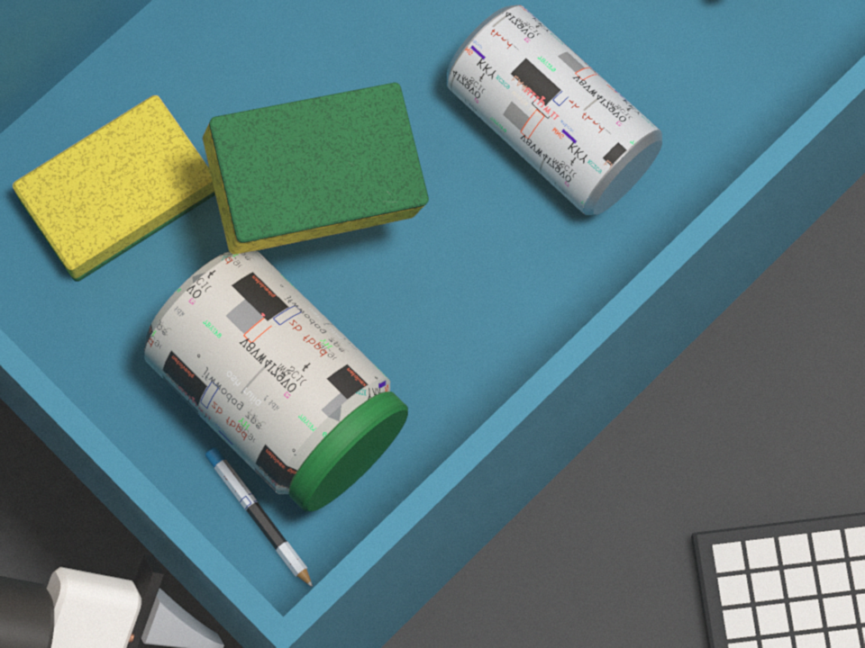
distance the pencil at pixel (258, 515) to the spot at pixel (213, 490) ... 0.1 ft
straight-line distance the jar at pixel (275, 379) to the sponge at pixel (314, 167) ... 0.4 ft
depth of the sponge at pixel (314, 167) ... 4.2 ft
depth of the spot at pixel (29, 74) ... 4.6 ft
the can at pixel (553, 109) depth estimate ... 4.4 ft
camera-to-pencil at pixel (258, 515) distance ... 4.4 ft
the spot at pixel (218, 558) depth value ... 3.7 ft
